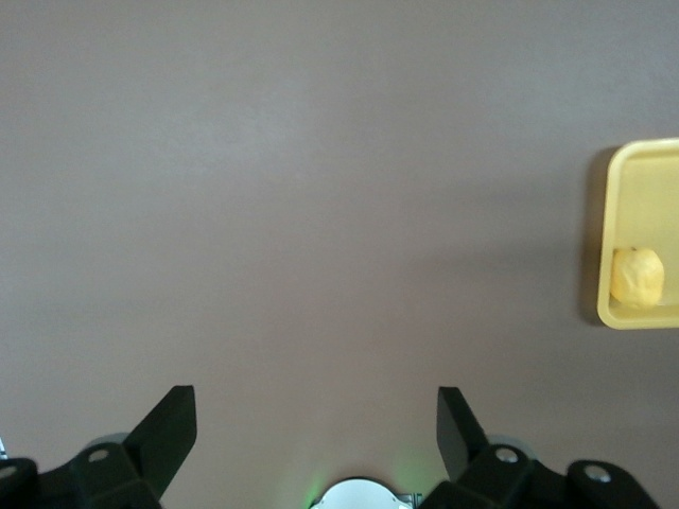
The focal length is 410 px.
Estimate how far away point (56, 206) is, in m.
0.643
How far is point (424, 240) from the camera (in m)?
0.607
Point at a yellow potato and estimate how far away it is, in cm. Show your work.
Location: (638, 278)
Edges: (637, 249), (637, 308)
Size in pixels = 308 - 249 = 59 px
Real size ≈ 8.2 cm
Depth = focal length · real size / size in pixels = 410 · 8.2 / 59 = 57.0 cm
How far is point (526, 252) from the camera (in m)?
0.599
